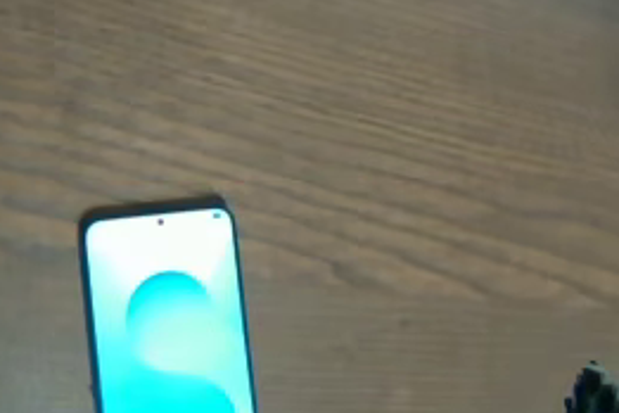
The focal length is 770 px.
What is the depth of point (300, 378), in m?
0.38
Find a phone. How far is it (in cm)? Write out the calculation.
Pixel: (167, 319)
Edges: (95, 395), (253, 377)
Span in pixels = √((253 − 95)² + (395 − 377)²) = 159 px
Real span ≈ 7.5 cm
Distance = focal length × real span / span in pixels = 770 × 7.5 / 159 = 36.3 cm
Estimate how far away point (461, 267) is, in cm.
43.5
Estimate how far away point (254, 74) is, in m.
0.40
